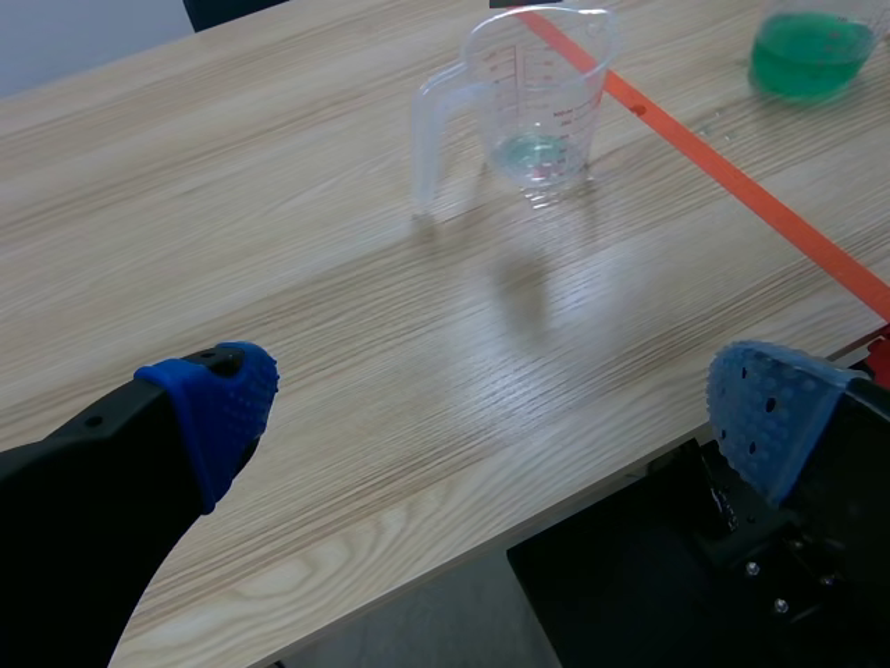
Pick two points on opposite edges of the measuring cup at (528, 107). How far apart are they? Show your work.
True size ~ 11.3 cm
Edges: (413, 107), (598, 107)
Apparent size = 598 - 413 = 185 px
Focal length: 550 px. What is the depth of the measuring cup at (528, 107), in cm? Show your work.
Distance = focal length * true size / apparent size = 550 * 11.3 / 185 = 33.6 cm
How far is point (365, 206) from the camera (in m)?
0.393
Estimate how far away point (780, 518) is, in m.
0.437
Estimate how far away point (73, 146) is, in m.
0.477
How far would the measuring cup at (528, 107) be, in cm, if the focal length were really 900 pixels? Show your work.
Distance = focal length * true size / apparent size = 900 * 11.3 / 185 = 55.0 cm
